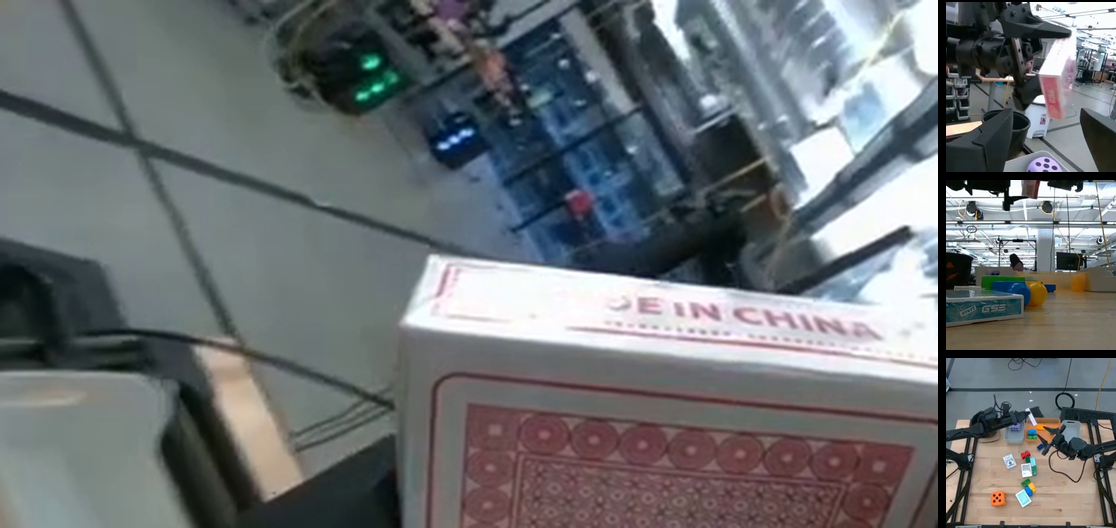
Operator: Going by depth from the camera, is the spot at pixel 788,32 the nearer one relative to the red-backed card pack seen at 670,516?
A. Yes B. No
Robot: B.
Operator: Work out how far the spot at pixel 384,354 is from the camera's viewpoint.
A. 11.7 feet B. 8.0 feet
Robot: A.
Operator: Determine the distance from the red-backed card pack seen at 670,516 to the spot at pixel 168,51.
A. 7.4 feet B. 18.5 feet C. 11.7 feet
Robot: C.
Operator: Find the real distance, not the image one, between the spot at pixel 788,32 and the spot at pixel 734,380.
A. 17.2 feet B. 7.8 feet C. 37.6 feet D. 82.6 feet
Robot: A.
Operator: Work out how far the spot at pixel 656,144 is from the camera's viewpoint.
A. 37.9 feet B. 17.4 feet
Robot: B.
